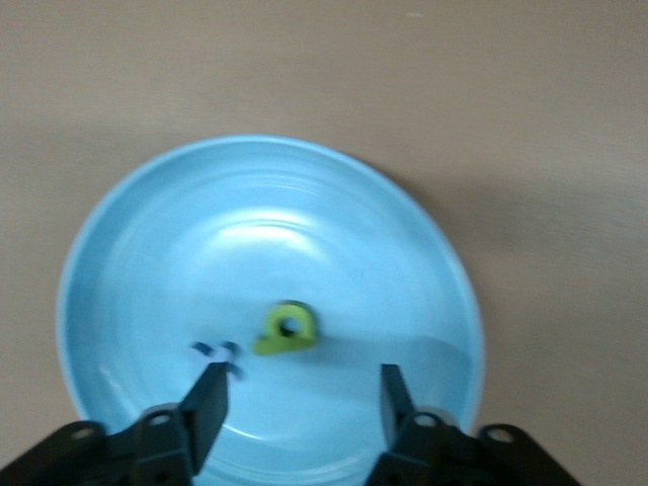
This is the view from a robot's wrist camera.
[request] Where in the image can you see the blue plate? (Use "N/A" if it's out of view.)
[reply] (x=122, y=233)
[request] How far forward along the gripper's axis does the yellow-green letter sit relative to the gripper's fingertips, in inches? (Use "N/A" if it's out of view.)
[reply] 1.2 inches along the approach axis.
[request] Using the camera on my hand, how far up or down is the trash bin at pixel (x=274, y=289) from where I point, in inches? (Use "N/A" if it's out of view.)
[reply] N/A
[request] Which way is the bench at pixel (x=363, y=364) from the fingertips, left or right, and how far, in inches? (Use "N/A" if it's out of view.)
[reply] N/A
